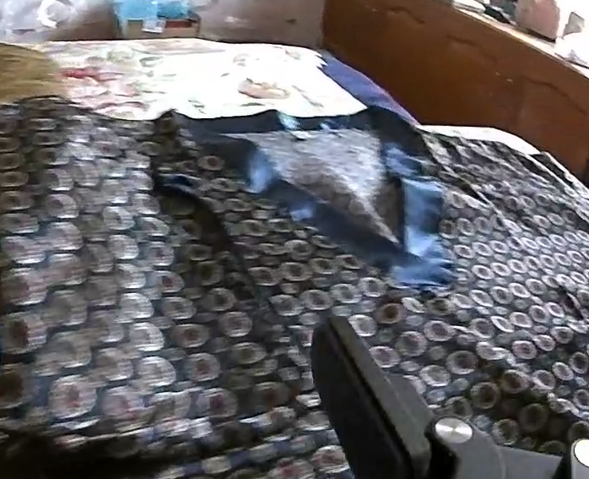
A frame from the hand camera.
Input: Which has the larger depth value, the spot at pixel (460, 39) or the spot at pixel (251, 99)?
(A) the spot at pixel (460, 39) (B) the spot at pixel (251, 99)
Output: (A) the spot at pixel (460, 39)
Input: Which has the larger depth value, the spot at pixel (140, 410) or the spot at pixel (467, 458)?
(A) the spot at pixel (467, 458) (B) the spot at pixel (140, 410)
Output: (B) the spot at pixel (140, 410)
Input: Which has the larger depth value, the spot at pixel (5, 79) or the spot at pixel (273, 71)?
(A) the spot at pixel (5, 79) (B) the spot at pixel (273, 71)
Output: (B) the spot at pixel (273, 71)
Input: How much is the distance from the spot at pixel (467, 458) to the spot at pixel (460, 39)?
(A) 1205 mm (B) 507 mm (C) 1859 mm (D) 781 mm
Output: (C) 1859 mm
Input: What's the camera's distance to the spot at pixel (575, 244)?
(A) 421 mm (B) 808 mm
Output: (A) 421 mm
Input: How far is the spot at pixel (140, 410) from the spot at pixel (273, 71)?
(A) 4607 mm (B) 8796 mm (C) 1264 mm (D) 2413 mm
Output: (C) 1264 mm
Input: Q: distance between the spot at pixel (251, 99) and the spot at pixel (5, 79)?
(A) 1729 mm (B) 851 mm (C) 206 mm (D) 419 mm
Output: (B) 851 mm
